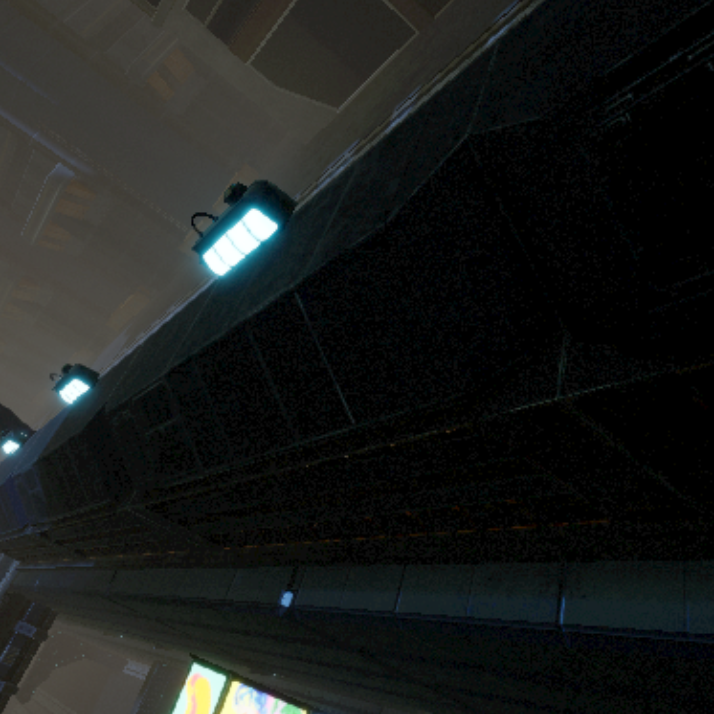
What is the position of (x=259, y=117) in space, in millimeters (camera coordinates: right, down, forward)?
(-4608, -11423, 27712)

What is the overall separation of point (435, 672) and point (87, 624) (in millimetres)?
18493

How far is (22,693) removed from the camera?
124ft

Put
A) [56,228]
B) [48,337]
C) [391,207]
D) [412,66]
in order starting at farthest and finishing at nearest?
[48,337] > [56,228] > [412,66] > [391,207]

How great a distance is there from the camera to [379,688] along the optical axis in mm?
8511

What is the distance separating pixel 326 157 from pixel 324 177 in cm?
151

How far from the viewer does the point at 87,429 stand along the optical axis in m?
7.63

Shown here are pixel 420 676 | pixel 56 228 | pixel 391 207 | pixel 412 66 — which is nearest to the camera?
pixel 391 207

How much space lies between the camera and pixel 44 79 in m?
23.0

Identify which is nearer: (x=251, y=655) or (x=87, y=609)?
(x=251, y=655)

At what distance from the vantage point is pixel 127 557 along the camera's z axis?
1036 centimetres

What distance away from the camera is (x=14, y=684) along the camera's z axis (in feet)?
60.3

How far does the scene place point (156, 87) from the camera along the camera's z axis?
24.8m

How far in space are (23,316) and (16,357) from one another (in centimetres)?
878

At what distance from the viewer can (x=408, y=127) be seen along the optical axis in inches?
143

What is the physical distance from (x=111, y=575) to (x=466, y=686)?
7.23 meters

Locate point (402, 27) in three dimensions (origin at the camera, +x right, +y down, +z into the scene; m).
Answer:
(1.31, -9.46, 16.31)

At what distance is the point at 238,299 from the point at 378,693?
22.3 ft

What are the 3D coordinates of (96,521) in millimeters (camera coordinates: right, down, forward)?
(-3624, 2200, 9062)

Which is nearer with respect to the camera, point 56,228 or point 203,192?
point 203,192

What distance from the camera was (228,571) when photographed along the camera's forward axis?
7.53 metres

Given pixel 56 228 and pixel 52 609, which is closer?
pixel 52 609

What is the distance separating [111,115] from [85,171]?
2.88 meters
